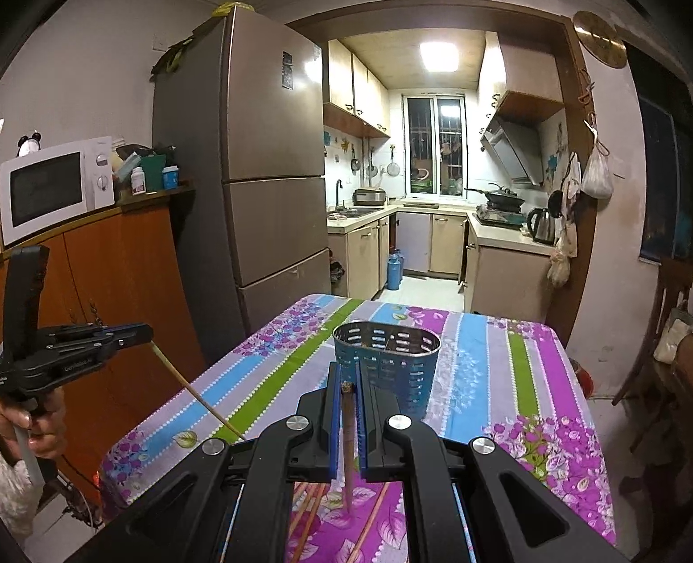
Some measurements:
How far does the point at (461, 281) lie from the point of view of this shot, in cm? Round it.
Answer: 280
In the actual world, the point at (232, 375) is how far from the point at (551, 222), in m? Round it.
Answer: 1.76
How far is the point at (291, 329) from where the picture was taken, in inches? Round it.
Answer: 27
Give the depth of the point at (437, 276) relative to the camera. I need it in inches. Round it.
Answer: 122
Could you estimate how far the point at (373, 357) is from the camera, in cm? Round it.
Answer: 36
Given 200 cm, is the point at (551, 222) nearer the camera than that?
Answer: yes
